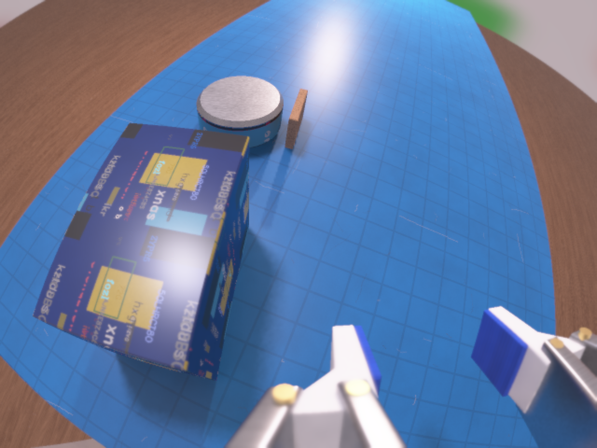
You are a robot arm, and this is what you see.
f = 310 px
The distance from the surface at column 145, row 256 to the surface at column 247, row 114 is 7.2 inches.
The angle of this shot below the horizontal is 58°.
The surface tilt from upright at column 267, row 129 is 0°.
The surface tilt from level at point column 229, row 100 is 0°.
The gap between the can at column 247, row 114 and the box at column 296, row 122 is 0.4 inches.
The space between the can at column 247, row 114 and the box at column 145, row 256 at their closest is 3.0 inches.
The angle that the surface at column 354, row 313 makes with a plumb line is 90°.
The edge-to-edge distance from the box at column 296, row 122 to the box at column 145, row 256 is 3.7 inches.
